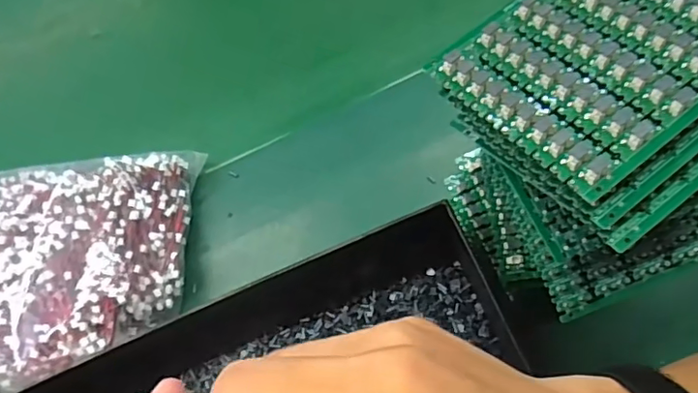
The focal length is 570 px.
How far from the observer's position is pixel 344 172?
0.39 metres

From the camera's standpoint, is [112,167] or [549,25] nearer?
[549,25]

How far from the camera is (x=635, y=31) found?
0.20 meters

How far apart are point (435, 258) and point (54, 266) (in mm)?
212

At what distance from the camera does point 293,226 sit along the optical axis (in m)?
0.38

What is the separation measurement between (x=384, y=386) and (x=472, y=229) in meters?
0.20

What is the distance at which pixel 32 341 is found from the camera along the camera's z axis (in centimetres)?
33.5

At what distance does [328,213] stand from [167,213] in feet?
0.33

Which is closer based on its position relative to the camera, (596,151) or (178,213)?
(596,151)

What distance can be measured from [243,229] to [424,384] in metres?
0.26

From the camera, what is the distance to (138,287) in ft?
1.15

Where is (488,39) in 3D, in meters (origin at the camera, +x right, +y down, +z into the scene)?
(0.051, -0.056, 0.210)

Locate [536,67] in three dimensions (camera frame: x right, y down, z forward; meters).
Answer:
(0.065, -0.043, 0.196)

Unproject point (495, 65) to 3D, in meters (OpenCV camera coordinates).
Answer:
(0.053, -0.046, 0.205)

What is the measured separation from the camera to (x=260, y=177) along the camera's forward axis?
39.1 centimetres

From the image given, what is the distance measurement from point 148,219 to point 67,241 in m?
0.04

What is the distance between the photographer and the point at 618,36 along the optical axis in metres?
0.20

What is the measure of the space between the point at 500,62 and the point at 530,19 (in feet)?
0.07

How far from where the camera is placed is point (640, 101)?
0.590ft

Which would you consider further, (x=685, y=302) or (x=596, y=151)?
(x=685, y=302)

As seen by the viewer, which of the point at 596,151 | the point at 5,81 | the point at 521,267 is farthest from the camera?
the point at 5,81

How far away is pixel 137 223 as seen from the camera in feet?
1.16

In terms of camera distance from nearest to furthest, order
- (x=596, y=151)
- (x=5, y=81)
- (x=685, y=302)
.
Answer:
1. (x=596, y=151)
2. (x=685, y=302)
3. (x=5, y=81)
